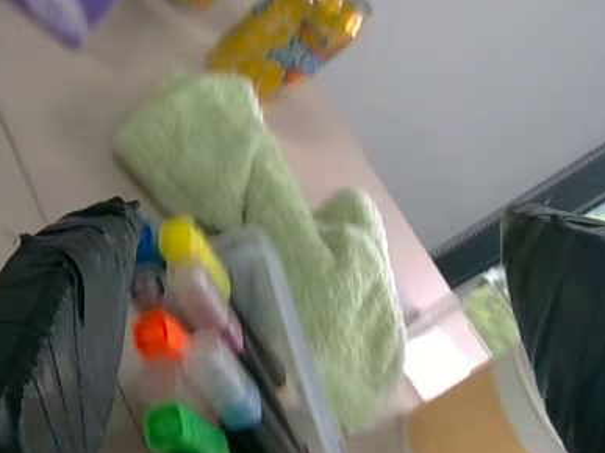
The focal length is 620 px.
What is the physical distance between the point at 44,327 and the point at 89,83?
0.935ft

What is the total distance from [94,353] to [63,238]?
0.59 inches

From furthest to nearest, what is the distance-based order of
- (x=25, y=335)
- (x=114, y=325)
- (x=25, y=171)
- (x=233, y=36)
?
(x=233, y=36), (x=25, y=171), (x=114, y=325), (x=25, y=335)

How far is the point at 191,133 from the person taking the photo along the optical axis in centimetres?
31.1

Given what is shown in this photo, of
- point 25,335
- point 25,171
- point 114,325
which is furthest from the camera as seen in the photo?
point 25,171

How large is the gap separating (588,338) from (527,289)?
0.016m

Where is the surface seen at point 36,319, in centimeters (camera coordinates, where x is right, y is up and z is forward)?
(-2.8, -1.0, 6.3)

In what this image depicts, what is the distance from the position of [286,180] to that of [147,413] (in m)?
0.197

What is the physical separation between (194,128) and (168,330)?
0.175 m

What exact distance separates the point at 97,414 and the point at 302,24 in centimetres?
34.5

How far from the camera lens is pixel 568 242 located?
0.085 m

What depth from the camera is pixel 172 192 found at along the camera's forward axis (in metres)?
0.302

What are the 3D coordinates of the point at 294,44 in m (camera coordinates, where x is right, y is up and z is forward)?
(-0.005, 0.118, 0.392)

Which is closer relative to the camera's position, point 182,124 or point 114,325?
point 114,325

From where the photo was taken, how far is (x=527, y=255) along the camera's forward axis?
95 millimetres

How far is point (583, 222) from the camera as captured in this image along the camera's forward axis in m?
0.087

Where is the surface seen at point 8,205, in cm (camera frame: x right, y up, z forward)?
(-11.9, 0.8, 24.1)

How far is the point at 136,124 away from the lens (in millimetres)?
303

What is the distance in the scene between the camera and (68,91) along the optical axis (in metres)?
0.303

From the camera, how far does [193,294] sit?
162mm

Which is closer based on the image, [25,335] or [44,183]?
[25,335]

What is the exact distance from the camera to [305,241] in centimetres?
31.0

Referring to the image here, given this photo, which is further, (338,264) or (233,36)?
(233,36)
